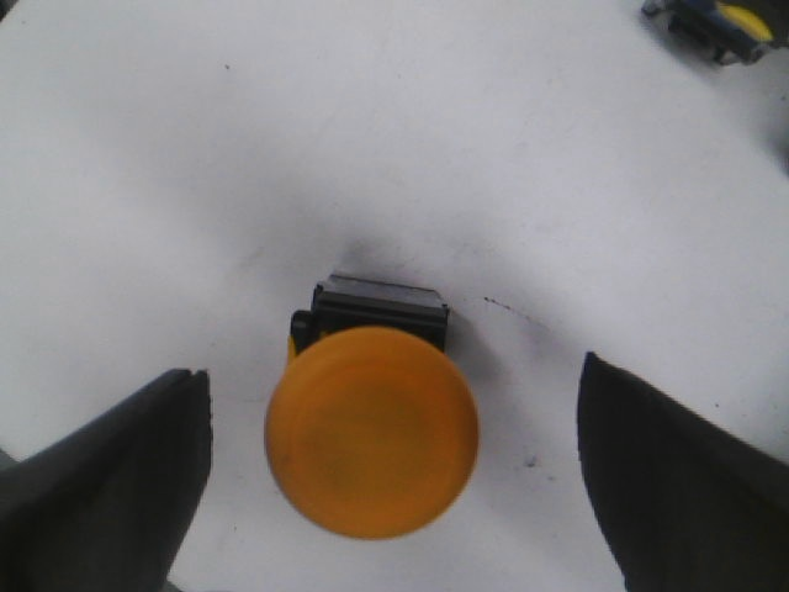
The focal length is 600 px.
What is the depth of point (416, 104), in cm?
17.2
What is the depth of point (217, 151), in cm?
17.3
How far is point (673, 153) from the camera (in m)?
0.176
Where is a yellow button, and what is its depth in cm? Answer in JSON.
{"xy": [374, 432], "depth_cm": 10.5}
